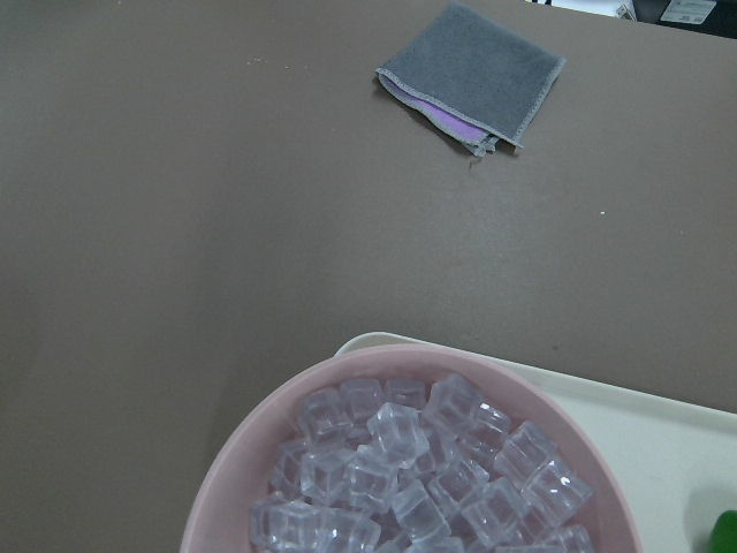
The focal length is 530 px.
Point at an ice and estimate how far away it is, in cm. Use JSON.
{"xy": [527, 448], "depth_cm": 26.8}
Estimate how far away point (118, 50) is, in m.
0.47
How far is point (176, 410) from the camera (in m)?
0.34
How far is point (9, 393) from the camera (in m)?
0.34
